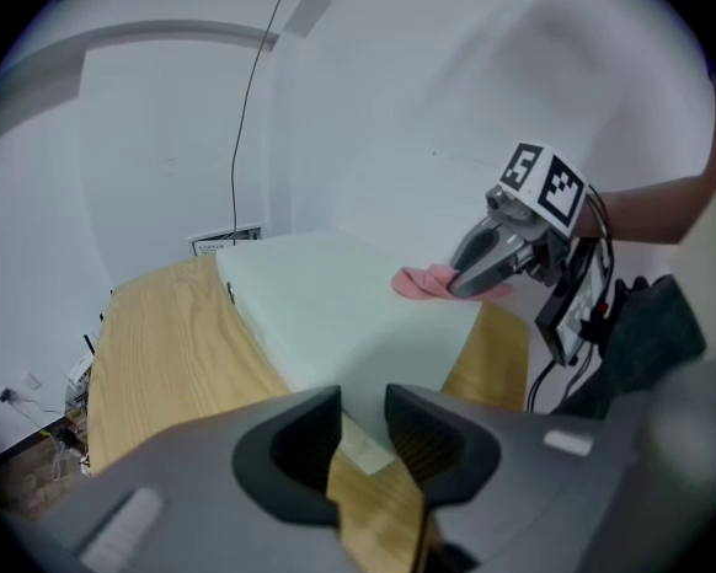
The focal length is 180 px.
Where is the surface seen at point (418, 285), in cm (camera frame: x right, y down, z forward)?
(7.3, -0.1, 21.5)

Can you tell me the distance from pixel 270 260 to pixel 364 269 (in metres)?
0.113

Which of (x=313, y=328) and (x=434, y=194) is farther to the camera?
(x=434, y=194)

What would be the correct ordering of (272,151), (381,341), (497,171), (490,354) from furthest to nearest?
1. (272,151)
2. (497,171)
3. (490,354)
4. (381,341)

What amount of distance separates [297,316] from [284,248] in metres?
0.132

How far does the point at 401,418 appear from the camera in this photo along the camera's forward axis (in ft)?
0.265

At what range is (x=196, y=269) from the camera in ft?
0.981

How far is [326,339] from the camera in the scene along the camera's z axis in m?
0.131

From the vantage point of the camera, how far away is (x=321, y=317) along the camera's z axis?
0.476 ft

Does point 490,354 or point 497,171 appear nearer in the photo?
point 490,354

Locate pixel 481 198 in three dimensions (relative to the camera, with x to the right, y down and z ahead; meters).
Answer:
(0.226, -0.164, 0.289)

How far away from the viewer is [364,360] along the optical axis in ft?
0.403

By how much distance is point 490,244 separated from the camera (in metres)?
0.205

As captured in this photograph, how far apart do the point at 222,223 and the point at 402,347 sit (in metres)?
0.799

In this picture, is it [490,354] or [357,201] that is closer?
[490,354]

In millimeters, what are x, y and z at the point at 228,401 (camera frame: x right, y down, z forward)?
(-120, 105, 133)

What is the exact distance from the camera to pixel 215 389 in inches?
5.47

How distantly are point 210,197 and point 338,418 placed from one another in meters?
0.803

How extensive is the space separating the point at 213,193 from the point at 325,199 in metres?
0.423

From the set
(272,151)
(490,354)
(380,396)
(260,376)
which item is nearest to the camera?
(380,396)

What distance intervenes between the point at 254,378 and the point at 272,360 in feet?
0.094

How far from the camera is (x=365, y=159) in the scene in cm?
43.2

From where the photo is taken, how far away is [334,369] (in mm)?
117
